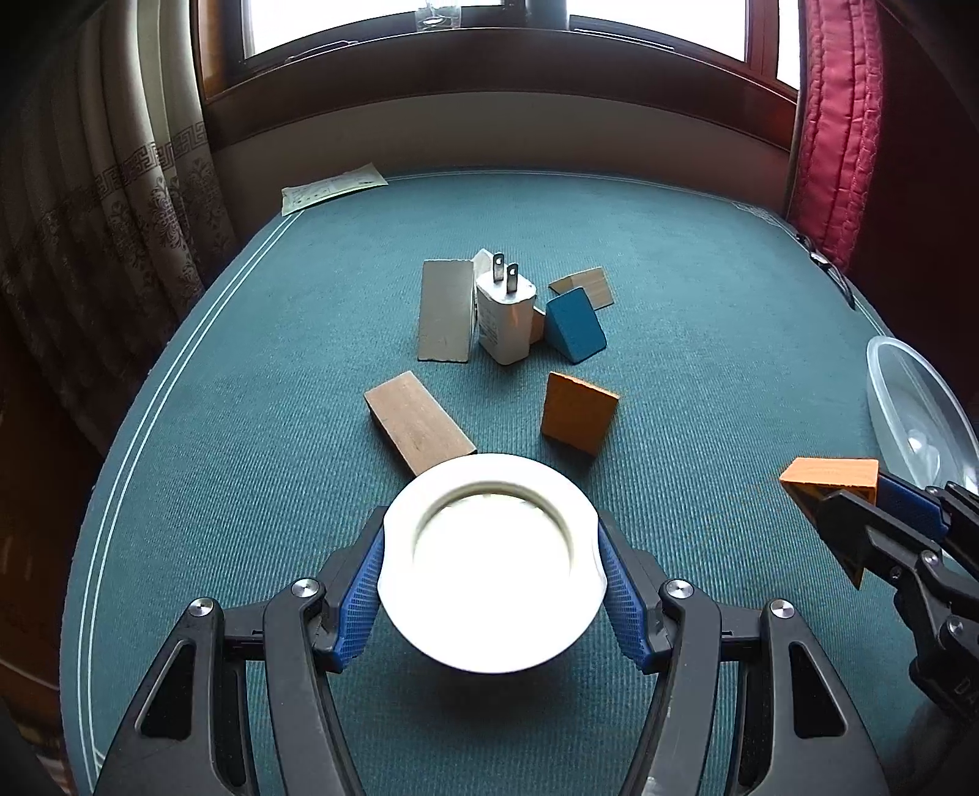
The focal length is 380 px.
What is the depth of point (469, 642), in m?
0.08
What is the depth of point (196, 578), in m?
0.13
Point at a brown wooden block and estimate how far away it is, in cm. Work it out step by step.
Pixel: (423, 432)
Opposite edges: (391, 442), (441, 407)
Apparent size = sqrt((441 - 391)^2 + (442 - 407)^2) = 61 px
Real size: about 2.8 cm
Depth = focal length * real size / apparent size = 380 * 2.8 / 61 = 17.4 cm
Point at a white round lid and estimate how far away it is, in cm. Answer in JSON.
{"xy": [491, 570], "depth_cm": 9.9}
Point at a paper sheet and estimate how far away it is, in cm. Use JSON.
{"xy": [361, 178], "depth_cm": 43.7}
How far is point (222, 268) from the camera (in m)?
0.55
